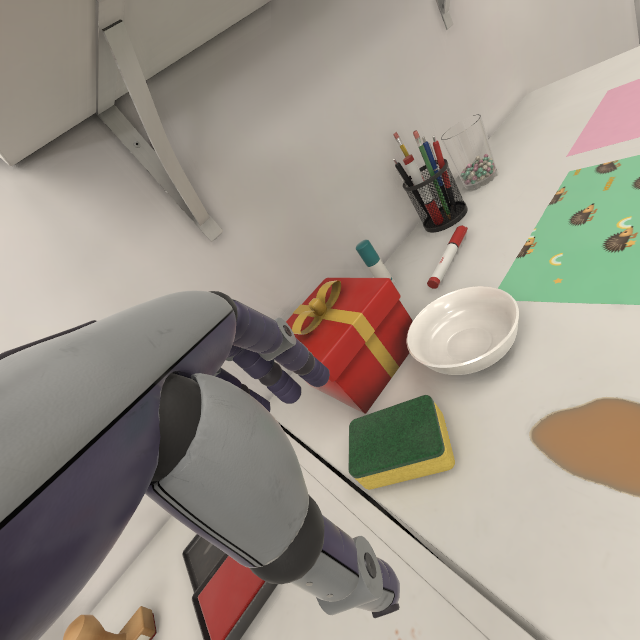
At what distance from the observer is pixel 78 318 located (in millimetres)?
408

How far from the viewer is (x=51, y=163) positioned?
1.243 feet

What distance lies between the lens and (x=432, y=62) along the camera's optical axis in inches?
26.71

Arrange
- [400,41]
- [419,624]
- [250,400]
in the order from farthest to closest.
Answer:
[400,41], [419,624], [250,400]

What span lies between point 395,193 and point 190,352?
652 mm

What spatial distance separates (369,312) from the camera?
1.283 feet

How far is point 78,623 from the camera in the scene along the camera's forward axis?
1.089 ft

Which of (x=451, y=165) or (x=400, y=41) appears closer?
(x=400, y=41)

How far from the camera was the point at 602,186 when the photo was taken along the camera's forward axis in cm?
45.2

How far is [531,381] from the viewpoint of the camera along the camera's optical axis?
0.32 meters

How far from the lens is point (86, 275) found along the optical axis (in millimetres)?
407

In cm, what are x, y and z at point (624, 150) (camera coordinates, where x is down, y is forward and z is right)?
(-23.9, 48.0, 42.9)

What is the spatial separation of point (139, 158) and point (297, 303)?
0.29 metres

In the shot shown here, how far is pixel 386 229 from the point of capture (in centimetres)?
65.9

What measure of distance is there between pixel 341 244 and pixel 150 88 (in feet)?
1.13

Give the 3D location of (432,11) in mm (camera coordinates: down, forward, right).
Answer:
(-601, 664, 219)

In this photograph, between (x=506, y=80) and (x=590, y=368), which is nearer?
(x=590, y=368)

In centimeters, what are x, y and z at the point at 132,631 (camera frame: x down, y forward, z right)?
(32.8, 35.9, -19.8)

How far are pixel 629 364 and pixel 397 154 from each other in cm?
52.6

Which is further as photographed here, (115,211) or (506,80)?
(506,80)

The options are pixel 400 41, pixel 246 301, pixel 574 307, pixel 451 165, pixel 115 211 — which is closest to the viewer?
pixel 574 307

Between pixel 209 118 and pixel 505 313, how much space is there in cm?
45.2

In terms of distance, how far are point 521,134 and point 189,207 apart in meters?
0.69
